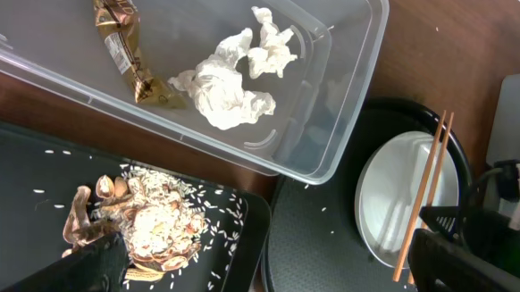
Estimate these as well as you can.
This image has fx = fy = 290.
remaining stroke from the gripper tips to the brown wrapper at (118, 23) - 181 mm.
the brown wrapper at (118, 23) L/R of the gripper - Left.
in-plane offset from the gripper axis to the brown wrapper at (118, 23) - 123 mm left, then 57 mm up.
